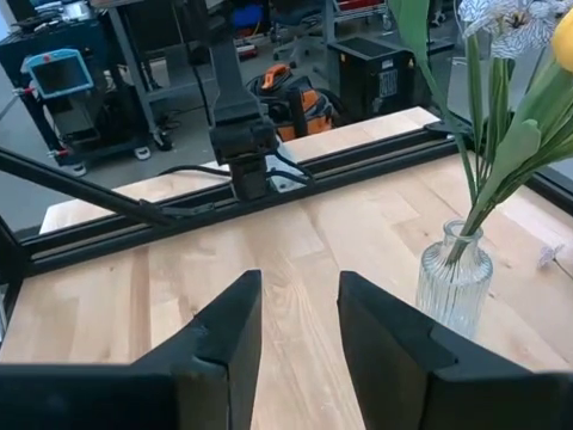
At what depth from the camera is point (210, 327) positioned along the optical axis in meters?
0.068

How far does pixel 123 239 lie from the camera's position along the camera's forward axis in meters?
0.542

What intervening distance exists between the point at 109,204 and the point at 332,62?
208.7cm

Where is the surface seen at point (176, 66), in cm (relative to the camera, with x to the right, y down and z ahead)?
(-83.4, -111.9, 285.0)

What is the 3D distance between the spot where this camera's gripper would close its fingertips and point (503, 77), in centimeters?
19.7

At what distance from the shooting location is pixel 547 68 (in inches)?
7.89

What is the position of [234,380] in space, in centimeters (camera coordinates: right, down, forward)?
(-0.8, 2.6, 6.1)

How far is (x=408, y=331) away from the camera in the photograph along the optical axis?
7.1 cm

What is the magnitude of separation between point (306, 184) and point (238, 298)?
51.0 cm

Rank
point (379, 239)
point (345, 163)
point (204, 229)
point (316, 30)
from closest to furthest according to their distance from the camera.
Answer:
point (379, 239) → point (204, 229) → point (345, 163) → point (316, 30)

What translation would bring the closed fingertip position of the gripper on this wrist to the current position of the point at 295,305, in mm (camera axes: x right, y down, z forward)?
(5, 83, 327)

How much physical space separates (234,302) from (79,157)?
8.931ft

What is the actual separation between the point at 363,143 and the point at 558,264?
13.37 inches

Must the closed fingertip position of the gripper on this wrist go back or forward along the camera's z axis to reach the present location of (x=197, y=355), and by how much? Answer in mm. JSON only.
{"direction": "back", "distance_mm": 51}

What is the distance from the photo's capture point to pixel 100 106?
8.001ft

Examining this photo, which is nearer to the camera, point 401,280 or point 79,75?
point 401,280

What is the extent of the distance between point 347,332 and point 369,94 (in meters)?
2.125

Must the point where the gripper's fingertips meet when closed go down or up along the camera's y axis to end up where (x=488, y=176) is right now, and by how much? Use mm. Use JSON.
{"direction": "up", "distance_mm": 45}

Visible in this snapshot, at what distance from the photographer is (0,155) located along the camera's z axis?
1.398 feet

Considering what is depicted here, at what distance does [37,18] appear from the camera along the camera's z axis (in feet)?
7.236

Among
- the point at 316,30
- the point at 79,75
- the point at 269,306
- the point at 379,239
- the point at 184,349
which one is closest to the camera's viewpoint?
the point at 184,349

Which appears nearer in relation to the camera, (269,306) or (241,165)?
(269,306)

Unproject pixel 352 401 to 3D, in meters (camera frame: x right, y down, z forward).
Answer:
(0.059, 0.168, 0.347)

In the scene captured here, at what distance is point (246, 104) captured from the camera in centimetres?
50.2

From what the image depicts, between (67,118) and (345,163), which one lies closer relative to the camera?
(345,163)

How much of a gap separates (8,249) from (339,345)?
450 millimetres

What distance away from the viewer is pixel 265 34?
12.757 feet
